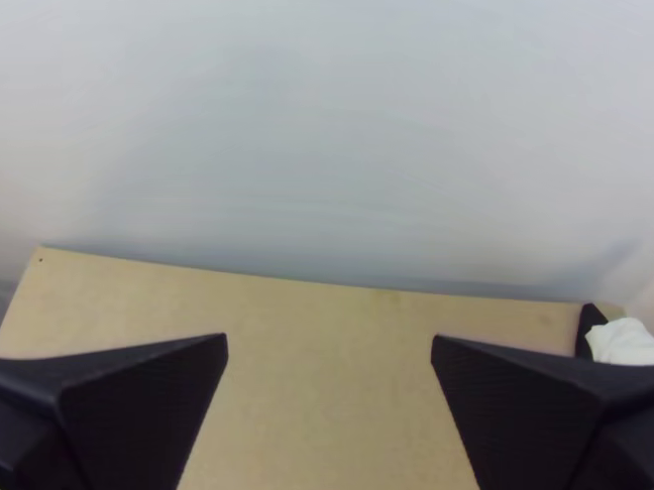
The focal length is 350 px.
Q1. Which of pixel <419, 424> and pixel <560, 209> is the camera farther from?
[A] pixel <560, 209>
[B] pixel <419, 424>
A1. [A] pixel <560, 209>

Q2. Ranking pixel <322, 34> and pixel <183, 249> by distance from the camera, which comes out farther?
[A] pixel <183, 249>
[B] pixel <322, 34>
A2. [A] pixel <183, 249>

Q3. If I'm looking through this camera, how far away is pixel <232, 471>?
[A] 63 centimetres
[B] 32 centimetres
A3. [B] 32 centimetres

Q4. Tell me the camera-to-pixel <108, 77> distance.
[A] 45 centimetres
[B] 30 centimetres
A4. [B] 30 centimetres

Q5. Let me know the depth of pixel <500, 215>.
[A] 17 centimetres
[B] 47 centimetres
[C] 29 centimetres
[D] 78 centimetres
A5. [B] 47 centimetres

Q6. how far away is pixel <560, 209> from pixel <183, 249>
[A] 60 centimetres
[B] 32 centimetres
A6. [A] 60 centimetres

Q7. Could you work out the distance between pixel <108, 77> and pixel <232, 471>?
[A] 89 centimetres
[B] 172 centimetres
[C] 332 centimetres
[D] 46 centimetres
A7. [D] 46 centimetres

